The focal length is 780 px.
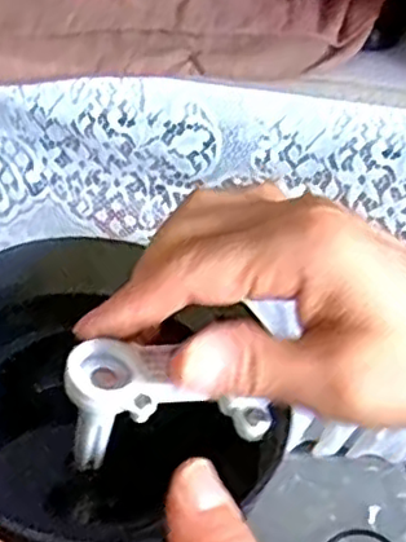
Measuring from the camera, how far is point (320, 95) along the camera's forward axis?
67.8 centimetres

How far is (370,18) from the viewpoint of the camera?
2.404 feet

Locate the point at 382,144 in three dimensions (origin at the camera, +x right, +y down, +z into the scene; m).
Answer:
(0.157, -0.112, 0.694)

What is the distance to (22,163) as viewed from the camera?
2.561 feet

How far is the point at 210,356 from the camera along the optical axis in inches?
8.85

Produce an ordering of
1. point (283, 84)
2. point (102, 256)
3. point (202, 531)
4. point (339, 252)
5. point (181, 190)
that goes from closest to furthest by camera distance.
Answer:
point (202, 531)
point (339, 252)
point (102, 256)
point (283, 84)
point (181, 190)

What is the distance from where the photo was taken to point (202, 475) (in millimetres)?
207

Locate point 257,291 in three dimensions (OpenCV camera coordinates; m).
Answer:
(0.016, 0.006, 0.230)

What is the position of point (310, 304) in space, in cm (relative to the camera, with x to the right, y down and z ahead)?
(3.1, 1.0, 22.9)

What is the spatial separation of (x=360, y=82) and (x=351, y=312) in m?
0.515

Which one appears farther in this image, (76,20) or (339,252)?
(76,20)

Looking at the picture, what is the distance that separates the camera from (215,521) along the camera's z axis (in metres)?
0.200

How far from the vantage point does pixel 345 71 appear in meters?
0.709

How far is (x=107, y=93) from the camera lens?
708mm

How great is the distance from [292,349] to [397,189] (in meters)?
0.513

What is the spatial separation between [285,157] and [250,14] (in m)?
0.143

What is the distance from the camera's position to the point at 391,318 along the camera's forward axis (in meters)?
0.226

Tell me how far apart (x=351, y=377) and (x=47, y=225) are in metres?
0.635

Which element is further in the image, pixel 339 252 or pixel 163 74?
pixel 163 74

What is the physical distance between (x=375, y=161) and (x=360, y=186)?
0.101ft

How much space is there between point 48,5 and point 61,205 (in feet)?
0.648

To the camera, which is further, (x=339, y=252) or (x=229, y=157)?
(x=229, y=157)

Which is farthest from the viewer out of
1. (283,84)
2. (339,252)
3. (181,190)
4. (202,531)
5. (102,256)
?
(181,190)
